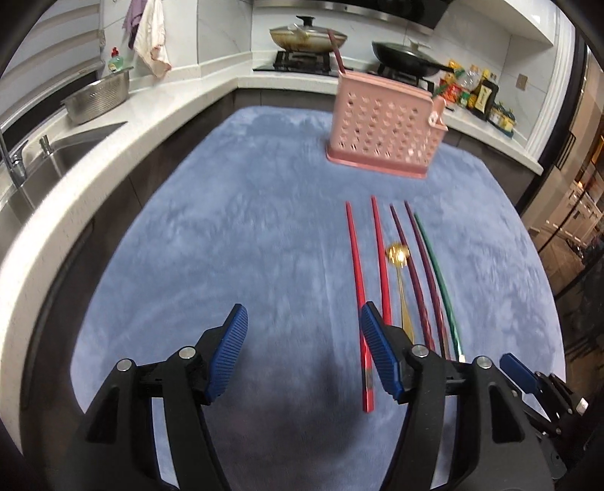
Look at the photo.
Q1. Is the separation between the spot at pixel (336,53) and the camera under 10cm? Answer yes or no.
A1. no

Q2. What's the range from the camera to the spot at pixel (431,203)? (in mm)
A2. 321mm

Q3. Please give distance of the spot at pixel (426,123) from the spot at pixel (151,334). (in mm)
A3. 437mm

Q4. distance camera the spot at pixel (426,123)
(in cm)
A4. 28.1cm

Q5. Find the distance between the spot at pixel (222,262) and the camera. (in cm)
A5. 22.8cm

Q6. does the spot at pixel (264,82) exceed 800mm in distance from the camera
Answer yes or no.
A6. no

